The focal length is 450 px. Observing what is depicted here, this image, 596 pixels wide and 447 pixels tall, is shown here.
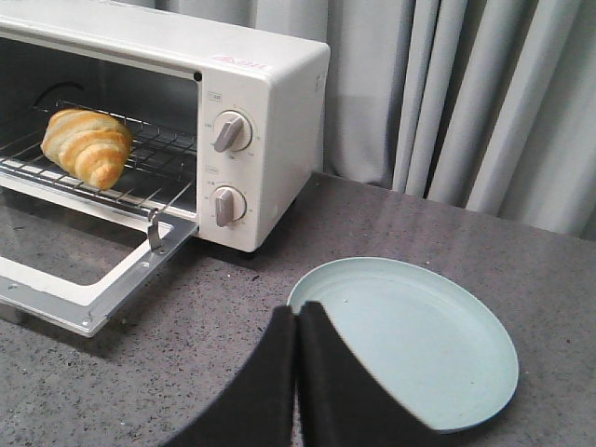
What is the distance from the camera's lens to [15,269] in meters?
0.398

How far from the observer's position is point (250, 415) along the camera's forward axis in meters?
0.067

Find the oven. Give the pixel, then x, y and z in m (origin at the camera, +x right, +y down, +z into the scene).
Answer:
(250, 141), at (-0.046, -0.066, 0.414)

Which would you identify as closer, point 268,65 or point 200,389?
point 200,389

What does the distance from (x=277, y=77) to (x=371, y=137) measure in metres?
0.333

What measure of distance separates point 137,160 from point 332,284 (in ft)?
1.033

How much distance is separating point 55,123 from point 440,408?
17.63 inches

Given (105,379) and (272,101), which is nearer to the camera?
(105,379)

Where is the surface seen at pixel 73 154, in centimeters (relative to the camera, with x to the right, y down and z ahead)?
(-22.2, -5.8, 44.7)

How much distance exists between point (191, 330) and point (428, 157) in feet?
1.438

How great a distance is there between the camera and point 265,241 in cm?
54.2

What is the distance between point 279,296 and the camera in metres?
0.461

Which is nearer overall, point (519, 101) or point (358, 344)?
point (358, 344)

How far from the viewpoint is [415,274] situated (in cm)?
49.2

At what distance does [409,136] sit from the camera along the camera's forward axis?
670mm

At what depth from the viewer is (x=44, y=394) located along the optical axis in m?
0.333

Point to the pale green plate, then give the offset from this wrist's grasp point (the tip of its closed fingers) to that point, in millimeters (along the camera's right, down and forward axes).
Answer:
(420,335), offset (111, 83, 314)

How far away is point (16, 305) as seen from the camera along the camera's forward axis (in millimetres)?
362

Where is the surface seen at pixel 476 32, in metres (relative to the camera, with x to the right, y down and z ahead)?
(0.225, -0.234, 0.594)
